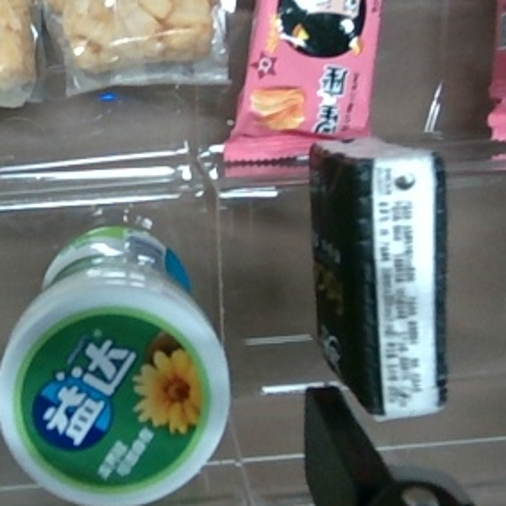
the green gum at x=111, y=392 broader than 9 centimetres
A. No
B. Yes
A
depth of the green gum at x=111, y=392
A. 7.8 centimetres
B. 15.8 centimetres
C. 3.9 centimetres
B
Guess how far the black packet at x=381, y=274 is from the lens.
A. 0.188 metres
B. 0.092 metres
A
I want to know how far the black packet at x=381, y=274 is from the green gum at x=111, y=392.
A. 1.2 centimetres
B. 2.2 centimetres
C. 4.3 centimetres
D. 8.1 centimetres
D
